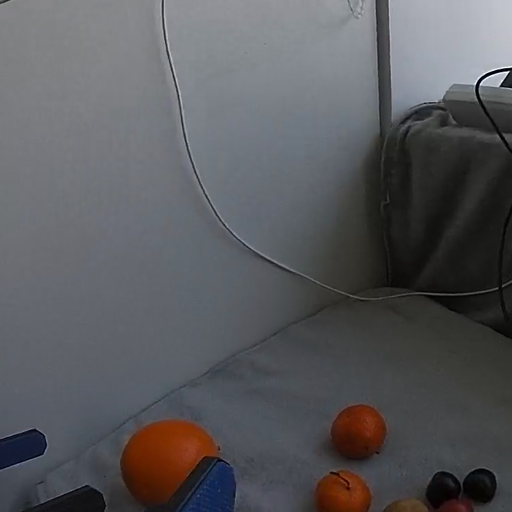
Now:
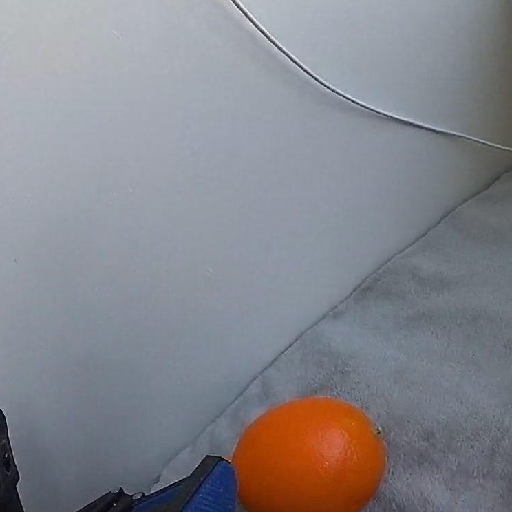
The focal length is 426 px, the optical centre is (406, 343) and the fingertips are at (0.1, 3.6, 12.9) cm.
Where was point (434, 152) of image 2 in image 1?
[282, 286]
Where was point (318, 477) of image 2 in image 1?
[176, 466]
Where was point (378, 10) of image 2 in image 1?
[273, 181]
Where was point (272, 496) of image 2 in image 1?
[142, 475]
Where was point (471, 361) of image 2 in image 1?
[282, 420]
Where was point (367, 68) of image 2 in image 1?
[259, 220]
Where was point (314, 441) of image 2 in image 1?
[177, 444]
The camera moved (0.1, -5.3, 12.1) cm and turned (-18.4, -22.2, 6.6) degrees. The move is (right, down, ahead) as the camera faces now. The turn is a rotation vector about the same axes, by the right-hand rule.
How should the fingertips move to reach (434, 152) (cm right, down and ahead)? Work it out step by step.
Match in image 1: (282, 286)
Lens distortion: too large to triangulate
Depth: about 27.9 cm
Right of the camera: about 2.0 cm
Down from the camera: about -13.5 cm
Offset = (right, down, depth) - fingertips = (2.0, -13.5, 27.9) - (0.1, 3.6, 12.9) = (1.9, -17.1, 15.0) cm
Between the fingers? no
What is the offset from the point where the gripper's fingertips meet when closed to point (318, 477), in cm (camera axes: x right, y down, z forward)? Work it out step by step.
Match in image 1: (176, 466)
Lens distortion: too large to triangulate
Depth: about 15.9 cm
Right of the camera: about -3.4 cm
Down from the camera: about 5.3 cm
Offset = (right, down, depth) - fingertips = (-3.4, 5.3, 15.9) - (0.1, 3.6, 12.9) = (-3.5, 1.7, 3.0) cm
Between the fingers? no
